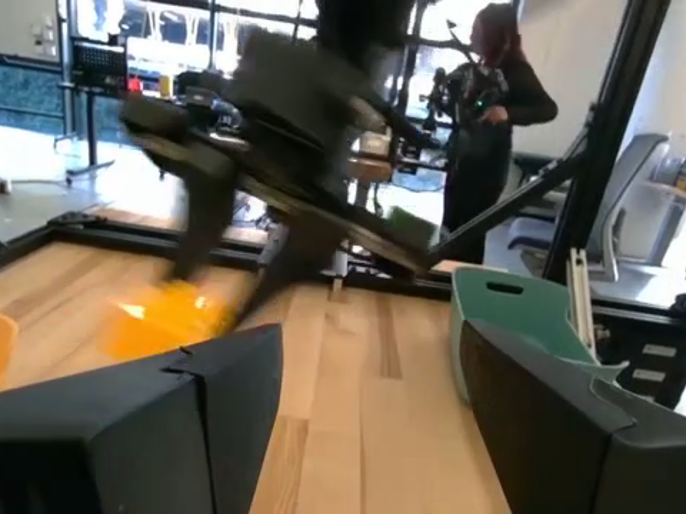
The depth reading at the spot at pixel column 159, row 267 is 62.6 cm.
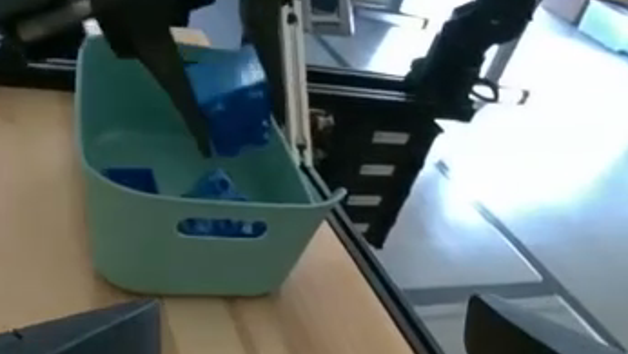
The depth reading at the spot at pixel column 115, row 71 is 41.7 cm.
